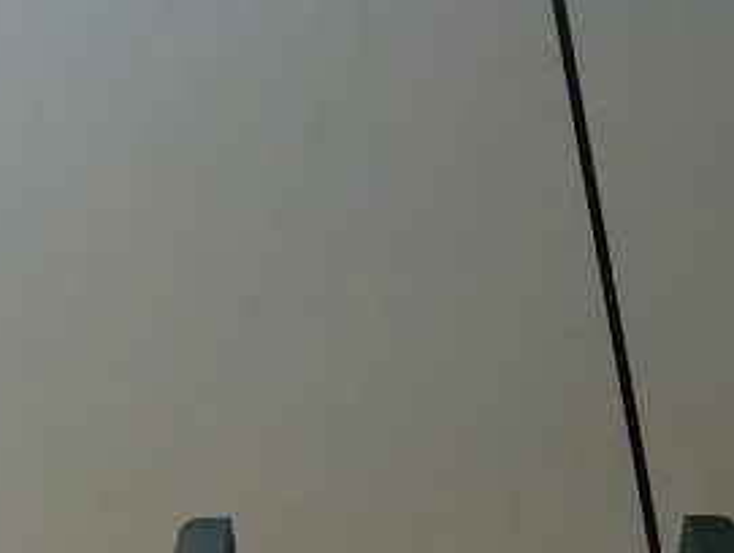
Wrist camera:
What's the camera's distance to the spot at (x=591, y=356)? I need it in centimeters. Answer: 35.5
what depth is the spot at (x=4, y=332) at
I need it in centimeters. Answer: 37.2
Checking: how far is the spot at (x=339, y=386) from my camera right now? I need it in centimeters. Answer: 36.4
Tell me the distance from the camera to the spot at (x=9, y=98). I need it in centimeters. Answer: 36.6
Estimate the true distance between the spot at (x=236, y=386) and the spot at (x=339, y=386). I need it in centimeters. Answer: 3.6
What distance separates the spot at (x=55, y=185) from the camera? I need it in centimeters. Answer: 36.7
Where along the depth axis is the spot at (x=236, y=386), counting from the camera? I need it in centimeters. Answer: 36.7
depth of the spot at (x=296, y=58)
I need it in centimeters. Answer: 35.7
